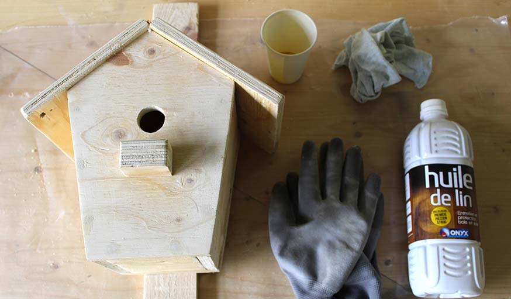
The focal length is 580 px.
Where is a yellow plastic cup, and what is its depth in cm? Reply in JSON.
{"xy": [288, 43], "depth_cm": 76.6}
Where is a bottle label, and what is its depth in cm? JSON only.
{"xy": [441, 202], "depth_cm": 67.5}
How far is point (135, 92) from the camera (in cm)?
62.9
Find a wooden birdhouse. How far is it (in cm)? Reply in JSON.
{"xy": [155, 146], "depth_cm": 58.0}
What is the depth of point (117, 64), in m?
0.637
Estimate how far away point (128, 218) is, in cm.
59.8
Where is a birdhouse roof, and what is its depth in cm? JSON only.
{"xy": [248, 90], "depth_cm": 62.9}
